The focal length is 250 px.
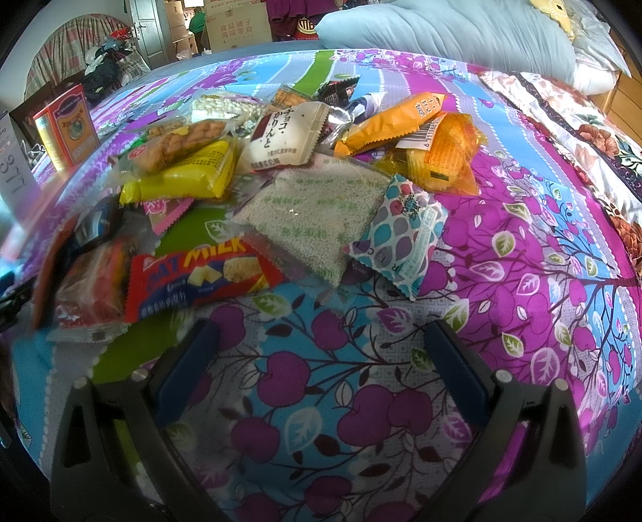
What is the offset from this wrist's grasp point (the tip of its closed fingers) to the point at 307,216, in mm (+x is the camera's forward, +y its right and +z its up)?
(6, -6, 58)

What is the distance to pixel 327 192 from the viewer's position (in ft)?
0.47

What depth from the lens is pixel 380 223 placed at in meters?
0.13

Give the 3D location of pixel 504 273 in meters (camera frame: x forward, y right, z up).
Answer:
(0.115, 0.113, -0.011)

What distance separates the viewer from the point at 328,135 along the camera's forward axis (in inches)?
6.96

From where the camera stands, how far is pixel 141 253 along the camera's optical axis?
0.14 m

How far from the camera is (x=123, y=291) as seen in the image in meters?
0.10

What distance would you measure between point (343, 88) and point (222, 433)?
0.743 feet

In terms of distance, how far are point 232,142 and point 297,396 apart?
169 millimetres

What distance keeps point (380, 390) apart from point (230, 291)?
0.08 metres

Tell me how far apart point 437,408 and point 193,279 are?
129 mm

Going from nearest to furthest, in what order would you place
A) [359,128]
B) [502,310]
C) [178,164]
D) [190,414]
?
[190,414]
[502,310]
[178,164]
[359,128]

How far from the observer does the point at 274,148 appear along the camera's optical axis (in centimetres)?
15.4

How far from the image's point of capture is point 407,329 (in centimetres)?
10.7

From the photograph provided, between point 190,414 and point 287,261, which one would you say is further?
point 287,261

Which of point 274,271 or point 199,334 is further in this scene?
point 274,271

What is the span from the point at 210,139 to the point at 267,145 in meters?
0.04

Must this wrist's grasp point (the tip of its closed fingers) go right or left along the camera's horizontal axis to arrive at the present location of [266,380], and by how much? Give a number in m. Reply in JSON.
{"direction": "left", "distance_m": 0.023}

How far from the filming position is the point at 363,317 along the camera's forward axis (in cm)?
11.1

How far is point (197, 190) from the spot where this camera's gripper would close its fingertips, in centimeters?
10.7

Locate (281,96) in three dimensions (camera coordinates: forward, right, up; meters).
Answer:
(0.195, -0.033, 0.149)

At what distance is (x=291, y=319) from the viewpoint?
0.11 meters

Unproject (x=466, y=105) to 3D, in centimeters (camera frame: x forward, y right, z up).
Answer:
(28.1, 23.7, 23.7)

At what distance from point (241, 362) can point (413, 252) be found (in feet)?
0.32

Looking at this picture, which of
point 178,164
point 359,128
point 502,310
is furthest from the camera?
point 359,128

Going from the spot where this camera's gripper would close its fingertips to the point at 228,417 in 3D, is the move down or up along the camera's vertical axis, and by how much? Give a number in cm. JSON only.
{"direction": "down", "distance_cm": 3.3}
